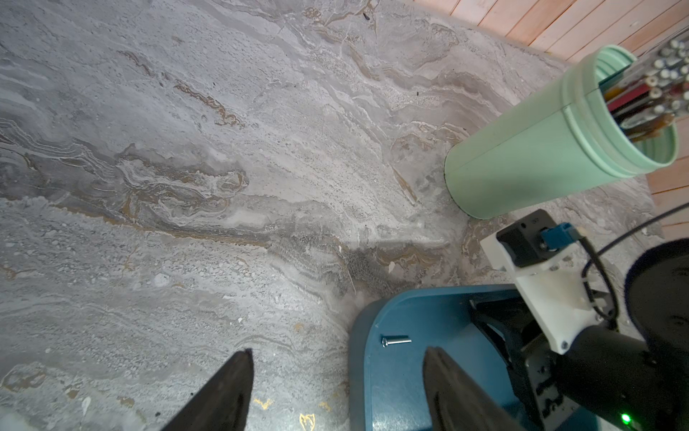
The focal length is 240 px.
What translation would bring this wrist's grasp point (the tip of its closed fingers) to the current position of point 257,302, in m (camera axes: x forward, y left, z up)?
(0.120, 0.072, -0.018)

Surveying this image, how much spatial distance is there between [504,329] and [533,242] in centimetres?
7.5

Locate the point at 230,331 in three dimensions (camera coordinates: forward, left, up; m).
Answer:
(0.204, 0.091, -0.088)

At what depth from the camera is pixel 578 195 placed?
396 mm

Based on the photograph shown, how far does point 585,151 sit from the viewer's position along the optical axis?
18.5cm

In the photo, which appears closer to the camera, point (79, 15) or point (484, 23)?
point (79, 15)

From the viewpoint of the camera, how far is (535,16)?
0.419 m

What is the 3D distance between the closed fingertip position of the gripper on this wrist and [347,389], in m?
0.160

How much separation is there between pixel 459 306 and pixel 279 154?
9.72 inches

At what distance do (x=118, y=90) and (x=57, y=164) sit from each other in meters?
0.075

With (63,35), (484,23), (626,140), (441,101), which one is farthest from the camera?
(484,23)

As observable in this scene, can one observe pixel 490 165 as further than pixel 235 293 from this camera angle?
Yes

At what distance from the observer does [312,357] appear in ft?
0.720

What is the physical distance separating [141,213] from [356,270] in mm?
196

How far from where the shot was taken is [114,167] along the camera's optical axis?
20.2cm

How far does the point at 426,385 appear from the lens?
3.46 inches

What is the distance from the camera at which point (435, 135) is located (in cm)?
32.1

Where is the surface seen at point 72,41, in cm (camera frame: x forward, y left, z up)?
(21.1, 23.3, 14.7)

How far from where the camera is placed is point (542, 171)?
216 millimetres

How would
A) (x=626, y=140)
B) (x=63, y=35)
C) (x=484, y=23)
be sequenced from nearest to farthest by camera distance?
(x=626, y=140) < (x=63, y=35) < (x=484, y=23)

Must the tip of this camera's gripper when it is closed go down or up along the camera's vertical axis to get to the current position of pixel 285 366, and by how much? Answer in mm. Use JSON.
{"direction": "down", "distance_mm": 69}

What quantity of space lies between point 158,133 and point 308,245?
0.165 metres

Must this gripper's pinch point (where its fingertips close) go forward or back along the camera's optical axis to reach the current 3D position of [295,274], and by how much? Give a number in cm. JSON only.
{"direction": "forward", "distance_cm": 13.5}

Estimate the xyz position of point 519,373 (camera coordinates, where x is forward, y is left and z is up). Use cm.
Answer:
(17.9, -13.4, -10.7)

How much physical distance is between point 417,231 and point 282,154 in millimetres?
171

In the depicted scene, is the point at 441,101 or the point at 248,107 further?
the point at 441,101

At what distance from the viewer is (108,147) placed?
20.4 cm
